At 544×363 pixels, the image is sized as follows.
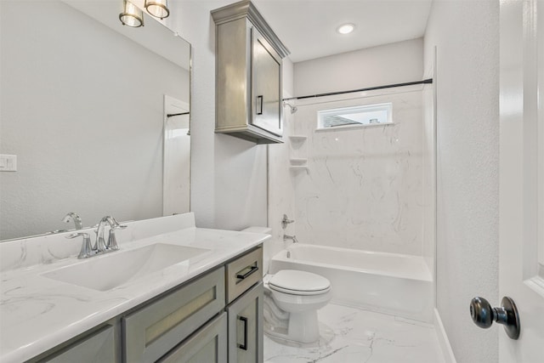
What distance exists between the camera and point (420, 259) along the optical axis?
2.68 meters

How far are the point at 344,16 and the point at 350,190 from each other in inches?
68.7

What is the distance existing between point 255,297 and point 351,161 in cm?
220

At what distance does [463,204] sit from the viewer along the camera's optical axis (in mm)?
1260

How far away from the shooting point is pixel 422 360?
171 cm

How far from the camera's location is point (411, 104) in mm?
2805

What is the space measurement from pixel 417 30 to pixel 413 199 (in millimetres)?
1687

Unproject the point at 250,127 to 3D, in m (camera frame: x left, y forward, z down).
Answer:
(0.14, 1.66, -0.34)

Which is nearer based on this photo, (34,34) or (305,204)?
(34,34)

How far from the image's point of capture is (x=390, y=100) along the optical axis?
2.89 metres

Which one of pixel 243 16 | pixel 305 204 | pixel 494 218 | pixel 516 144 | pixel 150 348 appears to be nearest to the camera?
pixel 516 144

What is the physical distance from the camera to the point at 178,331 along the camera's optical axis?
819 millimetres

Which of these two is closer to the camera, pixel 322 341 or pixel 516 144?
pixel 516 144

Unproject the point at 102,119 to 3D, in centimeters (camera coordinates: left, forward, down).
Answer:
(77, 119, -28)

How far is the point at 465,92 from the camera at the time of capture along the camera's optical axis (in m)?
1.23

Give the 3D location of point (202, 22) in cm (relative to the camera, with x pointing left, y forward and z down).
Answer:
(44, 169, -102)

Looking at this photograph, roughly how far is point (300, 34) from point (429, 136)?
5.18ft

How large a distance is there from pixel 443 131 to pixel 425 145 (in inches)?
39.6

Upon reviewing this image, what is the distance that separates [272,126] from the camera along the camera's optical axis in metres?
1.99

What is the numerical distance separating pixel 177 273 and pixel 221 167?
1037 millimetres

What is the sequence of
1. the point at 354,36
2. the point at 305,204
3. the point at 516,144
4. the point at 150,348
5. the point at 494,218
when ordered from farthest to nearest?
the point at 305,204, the point at 354,36, the point at 494,218, the point at 150,348, the point at 516,144

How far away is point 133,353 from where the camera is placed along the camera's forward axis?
2.20 ft
